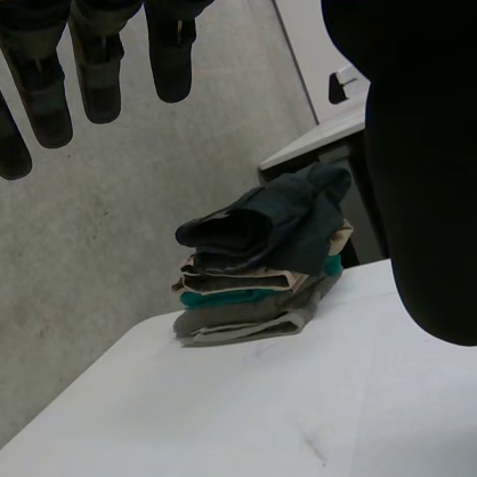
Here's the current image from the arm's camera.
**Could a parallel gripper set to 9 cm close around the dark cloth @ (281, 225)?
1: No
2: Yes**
1: No

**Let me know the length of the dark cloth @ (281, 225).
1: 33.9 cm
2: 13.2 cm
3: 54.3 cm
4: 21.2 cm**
4: 21.2 cm

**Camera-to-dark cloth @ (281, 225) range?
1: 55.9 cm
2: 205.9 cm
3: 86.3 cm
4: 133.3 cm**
1: 55.9 cm

